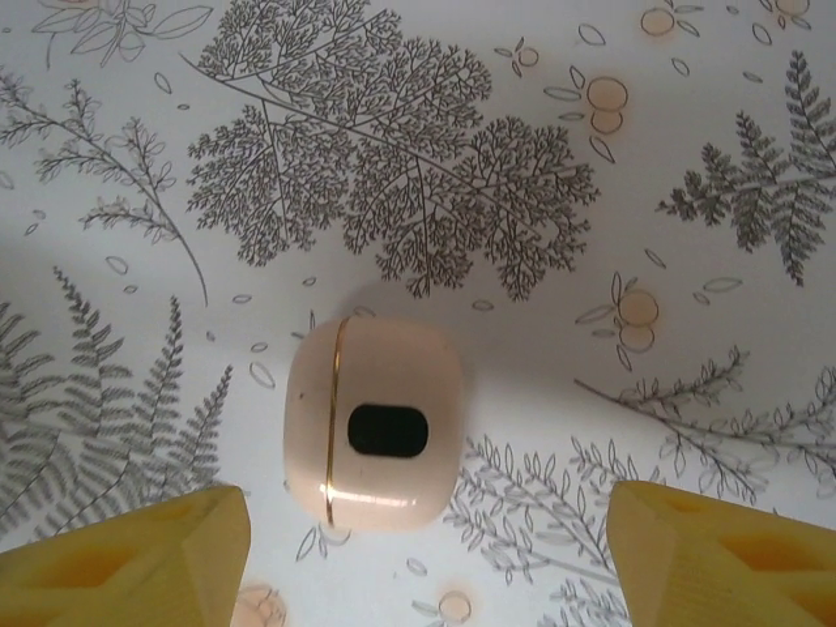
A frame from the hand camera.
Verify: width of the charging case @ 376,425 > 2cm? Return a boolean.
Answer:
true
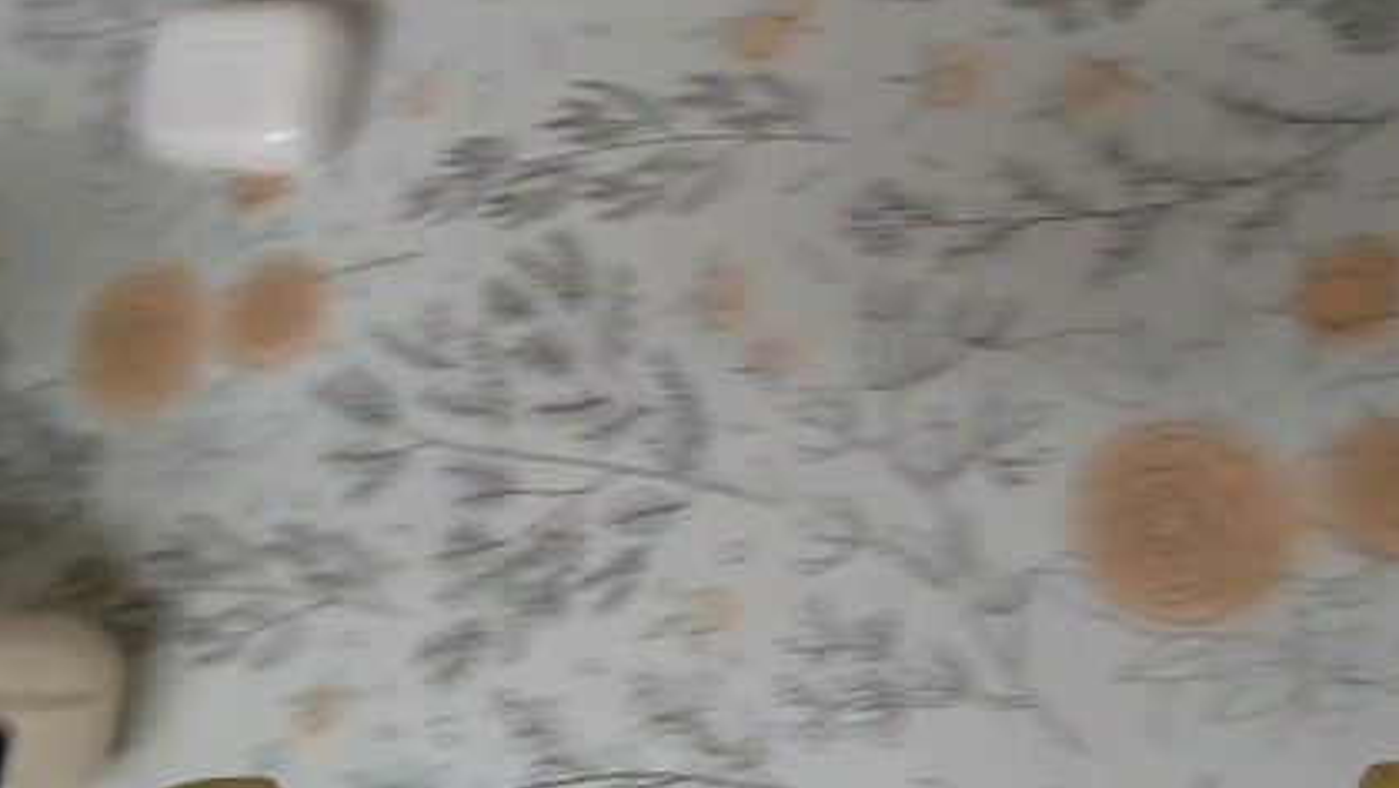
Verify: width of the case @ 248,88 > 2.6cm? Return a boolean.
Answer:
true
